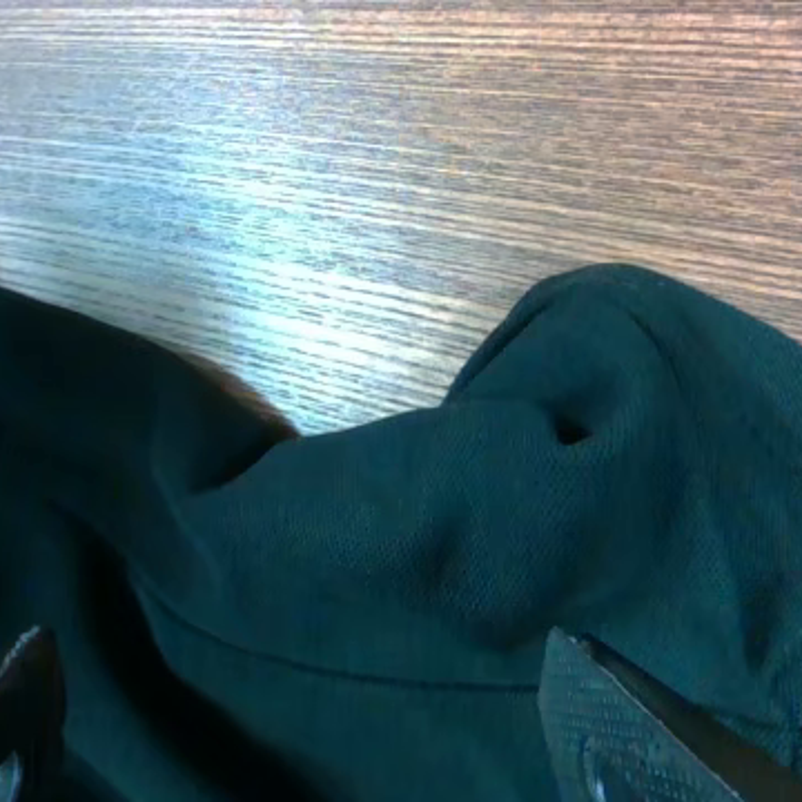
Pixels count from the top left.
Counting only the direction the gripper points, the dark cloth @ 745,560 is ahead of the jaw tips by 3.3 centimetres.
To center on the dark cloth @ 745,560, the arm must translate right.
